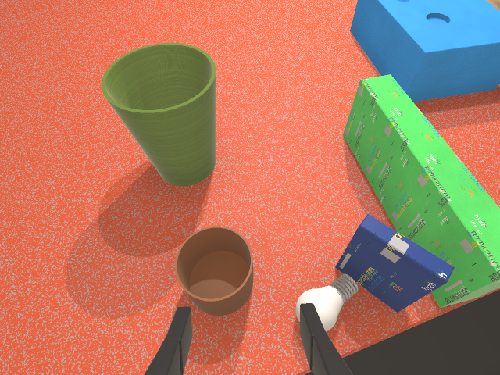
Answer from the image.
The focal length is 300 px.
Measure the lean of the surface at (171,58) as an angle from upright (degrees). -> 7
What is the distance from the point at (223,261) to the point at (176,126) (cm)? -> 12.1
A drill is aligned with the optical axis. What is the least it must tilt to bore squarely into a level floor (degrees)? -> 34
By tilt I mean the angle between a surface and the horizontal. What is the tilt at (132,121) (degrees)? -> 83
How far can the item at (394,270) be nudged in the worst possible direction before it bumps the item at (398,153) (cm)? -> 2.5
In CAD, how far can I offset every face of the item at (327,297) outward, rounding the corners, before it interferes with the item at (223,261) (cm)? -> 3.7
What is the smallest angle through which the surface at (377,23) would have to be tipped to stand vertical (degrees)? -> 0
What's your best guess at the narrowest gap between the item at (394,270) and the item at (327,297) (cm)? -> 0.7
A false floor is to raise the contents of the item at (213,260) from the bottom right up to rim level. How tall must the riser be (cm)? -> 4.4
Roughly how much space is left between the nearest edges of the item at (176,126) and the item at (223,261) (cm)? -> 7.3
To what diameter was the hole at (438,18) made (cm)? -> 2.7
